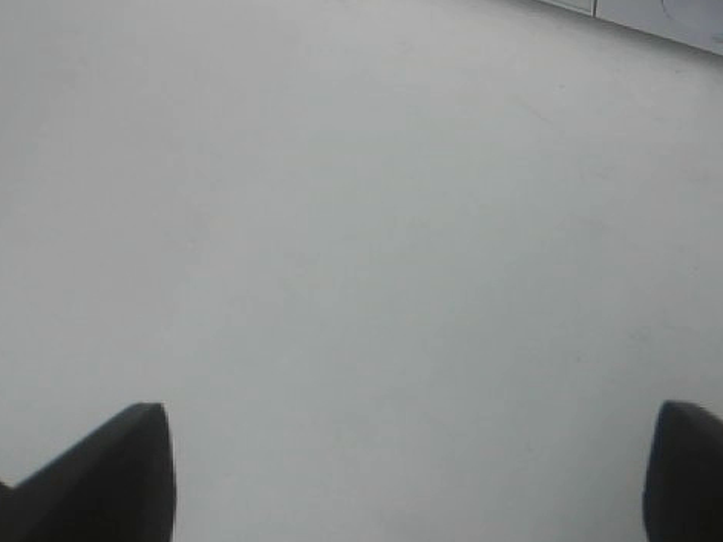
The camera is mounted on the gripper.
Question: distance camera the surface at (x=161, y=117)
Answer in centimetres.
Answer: It's roughly 41.3 cm from the lens.

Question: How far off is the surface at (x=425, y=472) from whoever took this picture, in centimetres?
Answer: Looks like 32.4 cm.

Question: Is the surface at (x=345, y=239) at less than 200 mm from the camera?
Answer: no

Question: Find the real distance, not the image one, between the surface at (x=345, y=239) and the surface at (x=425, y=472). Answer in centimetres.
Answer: It's about 11.4 cm.

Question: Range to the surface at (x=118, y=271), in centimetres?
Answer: It's roughly 38.9 cm from the lens.

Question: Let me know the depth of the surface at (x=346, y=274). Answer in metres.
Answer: It's about 0.360 m away.

